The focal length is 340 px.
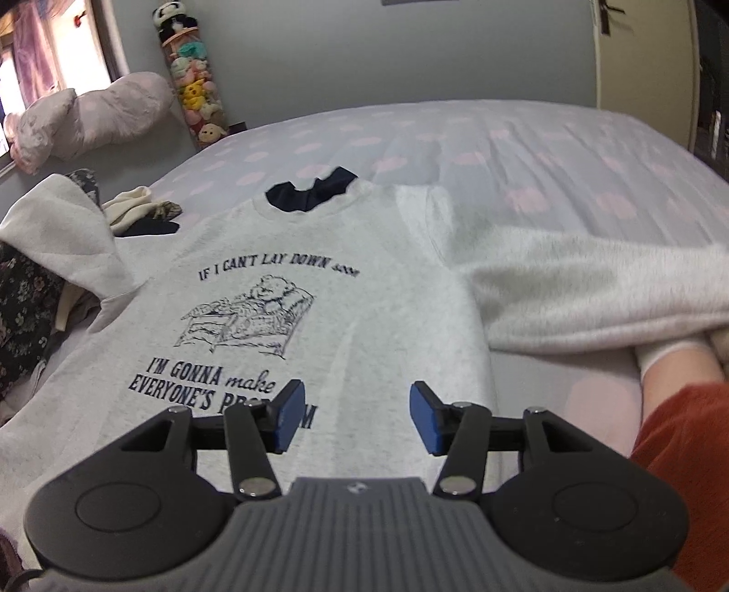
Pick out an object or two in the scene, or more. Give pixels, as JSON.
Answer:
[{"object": "sweatshirt", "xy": [592, 292]}]

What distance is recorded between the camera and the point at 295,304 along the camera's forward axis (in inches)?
13.27

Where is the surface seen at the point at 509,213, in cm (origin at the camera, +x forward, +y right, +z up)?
(40.4, 19.5, 11.9)

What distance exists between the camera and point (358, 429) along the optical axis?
226 millimetres

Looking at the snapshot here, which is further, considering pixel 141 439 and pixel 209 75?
pixel 209 75

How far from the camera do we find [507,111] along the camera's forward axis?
827 mm

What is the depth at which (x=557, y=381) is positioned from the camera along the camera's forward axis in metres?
0.234

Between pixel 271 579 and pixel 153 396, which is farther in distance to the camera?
pixel 153 396

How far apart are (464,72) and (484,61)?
13.4cm

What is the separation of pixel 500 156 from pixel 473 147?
0.239 ft

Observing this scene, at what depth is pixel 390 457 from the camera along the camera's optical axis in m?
0.207

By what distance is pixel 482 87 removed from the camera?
4.827 ft

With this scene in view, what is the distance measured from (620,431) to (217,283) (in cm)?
44.5

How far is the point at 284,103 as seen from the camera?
1.849m

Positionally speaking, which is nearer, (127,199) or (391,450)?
(391,450)

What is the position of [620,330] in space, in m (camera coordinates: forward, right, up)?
(0.208, 0.204, -0.021)

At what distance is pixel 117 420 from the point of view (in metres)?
0.258

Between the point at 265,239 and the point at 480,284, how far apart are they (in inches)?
11.02
